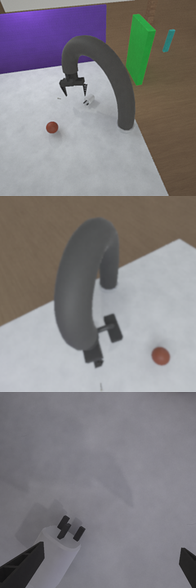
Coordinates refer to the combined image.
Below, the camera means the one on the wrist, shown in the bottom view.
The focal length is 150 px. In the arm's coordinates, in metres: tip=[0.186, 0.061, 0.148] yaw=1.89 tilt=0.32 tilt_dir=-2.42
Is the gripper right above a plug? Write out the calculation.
Plug: at (56, 554)
Going straight down, the gripper lands at: (118, 535)
Offset right in the picture: about -0.053 m
Offset up in the picture: about -0.012 m
Picture right, in the arm's axes = (cos(yaw), sin(yaw)) = (cos(1.89), sin(1.89)) = (-0.314, 0.949)
Picture up, in the arm's axes = (-sin(yaw), cos(yaw)) = (-0.949, -0.314)
Move = offset right * picture right + offset up * picture up = -0.053 * (-0.314, 0.949) + (-0.012) * (-0.949, -0.314) = (0.028, -0.047) m
New position = tip + move = (0.186, 0.061) + (0.028, -0.047) = (0.214, 0.014) m
Distance to move = sqrt(0.028^2 + (-0.047)^2) = 0.055 m
Lined up (within 0.02 m)? 0.055 >= 0.02, so no
